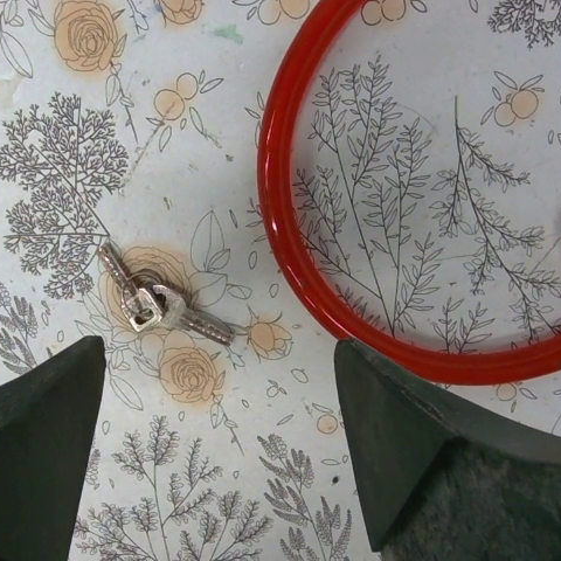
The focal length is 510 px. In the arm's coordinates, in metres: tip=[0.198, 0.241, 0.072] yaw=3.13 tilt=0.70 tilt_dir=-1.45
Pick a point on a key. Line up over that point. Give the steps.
Key: at (181, 318)
Going straight down, the gripper lands at: (239, 300)
Gap right in the picture ≈ -0.024 m
Gap up in the picture ≈ -0.007 m
Picture right, in the arm's axes = (cos(yaw), sin(yaw)) = (cos(3.13), sin(3.13)) = (-1.000, 0.012)
Picture up, in the arm's axes = (-sin(yaw), cos(yaw)) = (-0.012, -1.000)
Move = gap right × picture right + gap up × picture up = -0.024 × (-1.000, 0.012) + (-0.007) × (-0.012, -1.000) = (0.024, 0.007) m
Goal = tip + move = (0.198, 0.241) + (0.024, 0.007) = (0.222, 0.248) m
Length of the move = √(0.024² + 0.007²) = 0.025 m
Lined up to begin with (within 0.02 m)? 0.025 ≥ 0.02, so no
